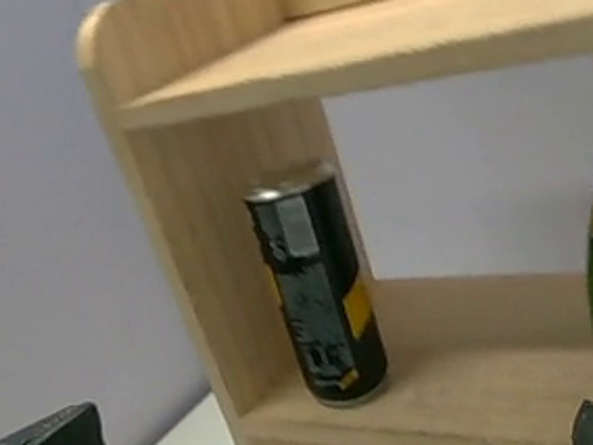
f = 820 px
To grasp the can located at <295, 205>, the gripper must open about 53 mm.
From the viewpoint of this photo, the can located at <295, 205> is 467 mm away.
